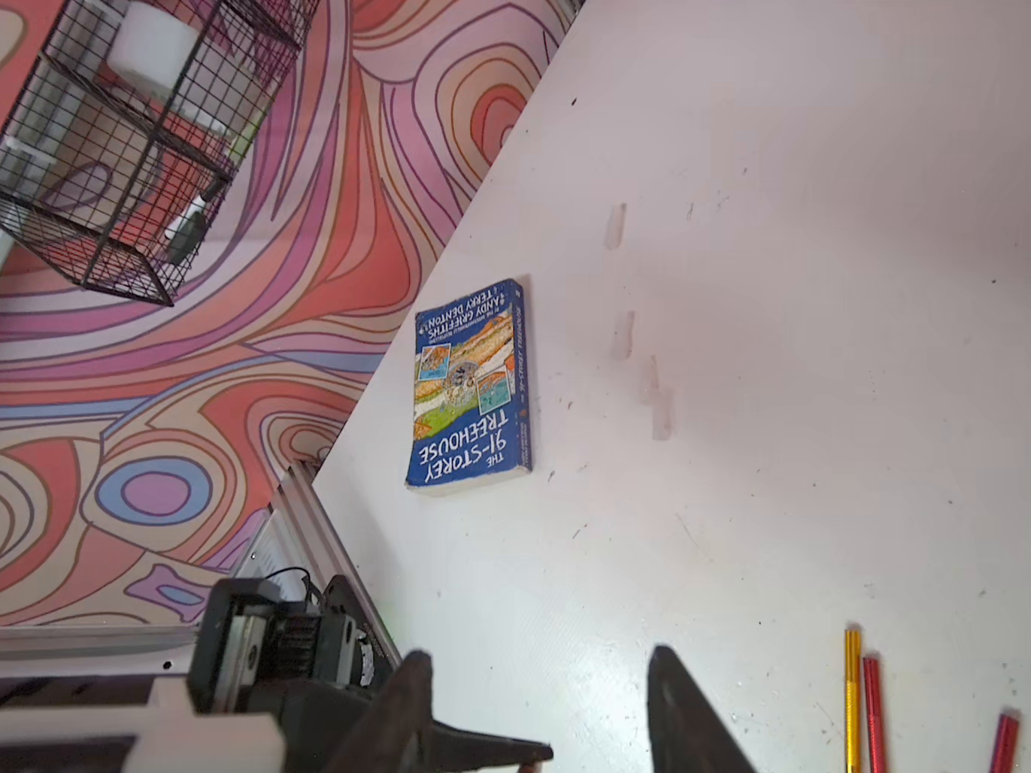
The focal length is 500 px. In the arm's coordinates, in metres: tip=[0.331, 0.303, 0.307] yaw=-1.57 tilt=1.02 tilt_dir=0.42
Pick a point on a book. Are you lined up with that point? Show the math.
Book: at (473, 409)
Going straight down, the gripper lands at: (801, 650)
Error right in the image ~ -0.265 m
Error up in the image ~ 0.201 m
Image right, in the arm's axes = (cos(yaw), sin(yaw)) = (cos(-1.57), sin(-1.57)) = (0.001, -1.000)
Image up, in the arm's axes = (-sin(yaw), cos(yaw)) = (1.000, 0.001)
Move = error right * image right + error up * image up = -0.265 * (0.001, -1.000) + 0.201 * (1.000, 0.001) = (0.201, 0.265) m
Goal = tip + move = (0.331, 0.303) + (0.201, 0.265) = (0.532, 0.568) m
Distance to move = sqrt(0.201**2 + 0.265**2) = 0.333 m
Lined up (within 0.02 m)? 0.333 >= 0.02, so no
